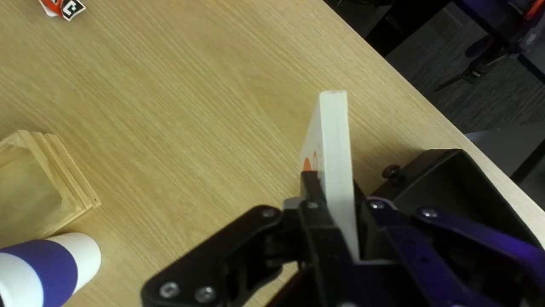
How far is the book seen at (334, 128) from where the picture was taken?
=> 0.146 m
Which is nearest the camera out of the spot at pixel (443, 75) and the spot at pixel (154, 267)?
=> The spot at pixel (154, 267)
Let me know the depth of the spot at pixel (388, 103).
=> 0.420 m
